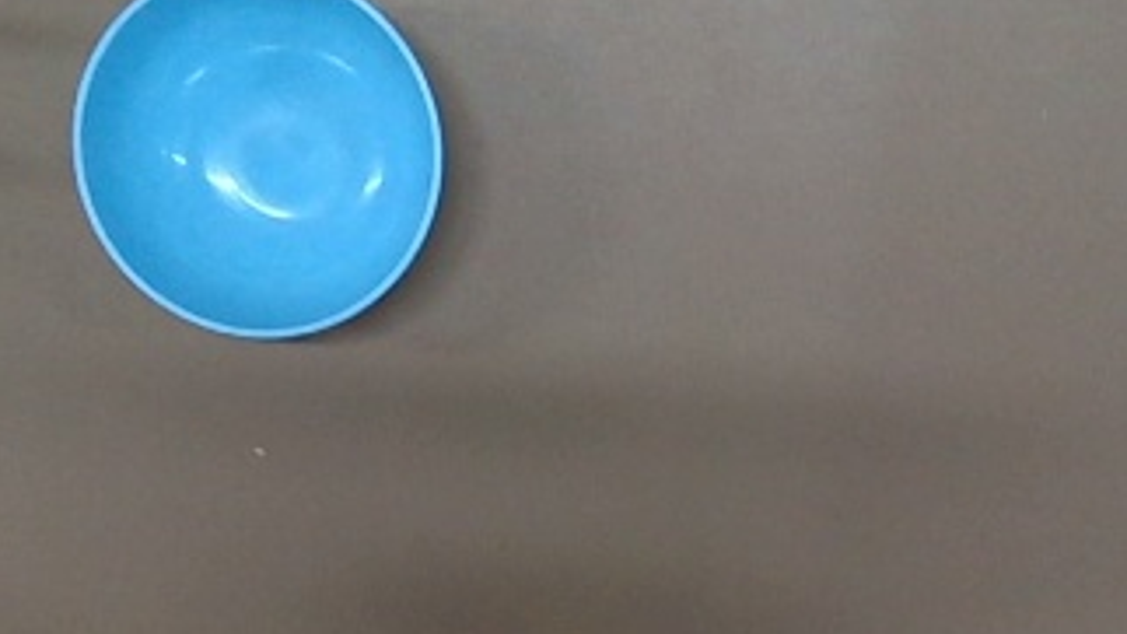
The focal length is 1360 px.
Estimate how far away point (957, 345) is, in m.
0.55
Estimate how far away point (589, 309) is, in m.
0.56
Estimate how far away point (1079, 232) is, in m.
0.54
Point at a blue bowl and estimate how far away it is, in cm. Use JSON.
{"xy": [257, 127], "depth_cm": 53.1}
